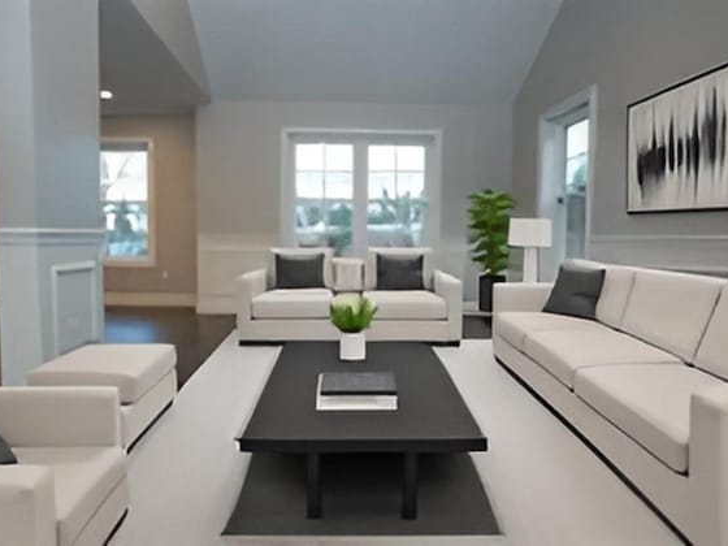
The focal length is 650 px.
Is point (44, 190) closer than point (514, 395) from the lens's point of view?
Yes

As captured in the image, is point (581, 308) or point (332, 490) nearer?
point (332, 490)

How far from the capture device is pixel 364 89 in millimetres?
7882

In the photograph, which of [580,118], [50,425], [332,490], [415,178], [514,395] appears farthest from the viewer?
[415,178]

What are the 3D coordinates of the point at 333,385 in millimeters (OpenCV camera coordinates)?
(-139, 508, 2917)

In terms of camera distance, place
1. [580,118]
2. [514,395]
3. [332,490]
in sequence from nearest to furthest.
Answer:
[332,490] < [514,395] < [580,118]

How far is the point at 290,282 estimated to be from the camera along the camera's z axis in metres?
6.28

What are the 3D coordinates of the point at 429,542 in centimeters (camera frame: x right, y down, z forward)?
(23, 93, 224)

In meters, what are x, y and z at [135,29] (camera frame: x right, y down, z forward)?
(-1.82, -1.95, 5.10)

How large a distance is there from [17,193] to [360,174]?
5287 millimetres

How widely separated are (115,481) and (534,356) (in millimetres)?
2681

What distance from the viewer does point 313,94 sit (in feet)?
26.1

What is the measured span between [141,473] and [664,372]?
2.47 metres

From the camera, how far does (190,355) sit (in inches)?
214

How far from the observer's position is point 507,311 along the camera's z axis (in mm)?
5132

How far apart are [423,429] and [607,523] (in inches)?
30.1

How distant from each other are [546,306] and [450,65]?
3.75 meters

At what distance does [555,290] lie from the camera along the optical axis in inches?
195

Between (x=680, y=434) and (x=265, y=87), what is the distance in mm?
6569

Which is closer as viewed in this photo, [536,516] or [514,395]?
[536,516]

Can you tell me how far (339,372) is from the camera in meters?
3.40

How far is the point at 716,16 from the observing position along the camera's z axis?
168 inches

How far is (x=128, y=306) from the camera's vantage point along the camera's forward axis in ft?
28.5
